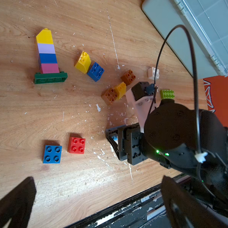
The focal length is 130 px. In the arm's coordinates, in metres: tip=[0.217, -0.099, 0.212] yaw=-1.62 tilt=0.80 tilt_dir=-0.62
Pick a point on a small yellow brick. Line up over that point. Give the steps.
Small yellow brick: at (121, 89)
Going straight down, the gripper lands at: (52, 153)
Offset right in the picture ≈ 0.163 m
Offset up in the picture ≈ 0.143 m
Picture right, in the arm's axes = (cos(yaw), sin(yaw)) = (cos(-1.62), sin(-1.62)) = (-0.049, -0.999)
Picture up, in the arm's axes = (-sin(yaw), cos(yaw)) = (0.999, -0.049)
Move = offset right · picture right + offset up · picture up = 0.163 · (-0.049, -0.999) + 0.143 · (0.999, -0.049) = (0.135, -0.170) m
Goal = tip + move = (0.217, -0.099) + (0.135, -0.170) = (0.352, -0.269) m
Length of the move = √(0.135² + (-0.170)²) = 0.217 m
Lined up to begin with (within 0.02 m)? 0.217 ≥ 0.02, so no
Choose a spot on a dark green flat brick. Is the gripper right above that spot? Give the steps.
Dark green flat brick: at (50, 78)
Going straight down, the gripper lands at: (52, 153)
Offset right in the picture ≈ -0.012 m
Offset up in the picture ≈ 0.143 m
Picture right, in the arm's axes = (cos(yaw), sin(yaw)) = (cos(-1.62), sin(-1.62)) = (-0.049, -0.999)
Picture up, in the arm's axes = (-sin(yaw), cos(yaw)) = (0.999, -0.049)
Move = offset right · picture right + offset up · picture up = -0.012 · (-0.049, -0.999) + 0.143 · (0.999, -0.049) = (0.143, 0.005) m
Goal = tip + move = (0.217, -0.099) + (0.143, 0.005) = (0.360, -0.094) m
Length of the move = √(0.143² + 0.005²) = 0.143 m
Lined up (within 0.02 m)? 0.143 ≥ 0.02, so no
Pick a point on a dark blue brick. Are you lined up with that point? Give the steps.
Dark blue brick: at (96, 71)
Going straight down, the gripper lands at: (52, 153)
Offset right in the picture ≈ 0.093 m
Offset up in the picture ≈ 0.181 m
Picture right, in the arm's axes = (cos(yaw), sin(yaw)) = (cos(-1.62), sin(-1.62)) = (-0.049, -0.999)
Picture up, in the arm's axes = (-sin(yaw), cos(yaw)) = (0.999, -0.049)
Move = offset right · picture right + offset up · picture up = 0.093 · (-0.049, -0.999) + 0.181 · (0.999, -0.049) = (0.176, -0.102) m
Goal = tip + move = (0.217, -0.099) + (0.176, -0.102) = (0.393, -0.201) m
Length of the move = √(0.176² + (-0.102)²) = 0.203 m
Lined up (within 0.02 m)? 0.203 ≥ 0.02, so no
